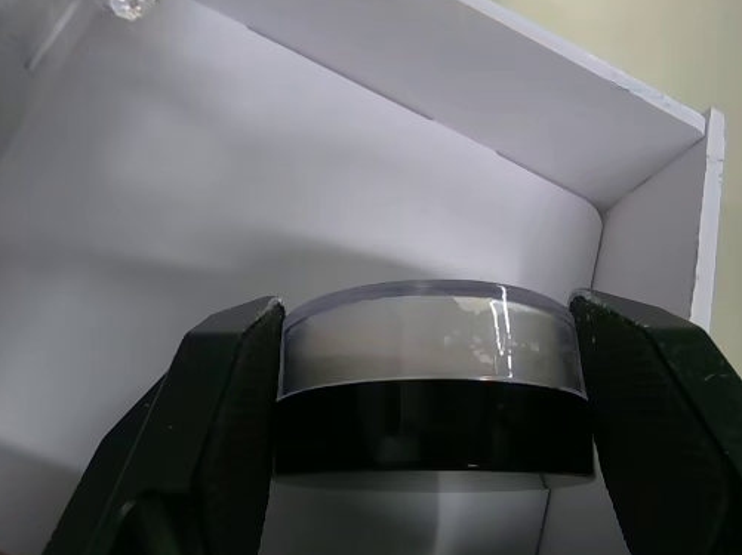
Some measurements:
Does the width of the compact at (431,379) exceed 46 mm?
no
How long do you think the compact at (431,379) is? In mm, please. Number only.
44
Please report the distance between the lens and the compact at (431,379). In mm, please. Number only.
74
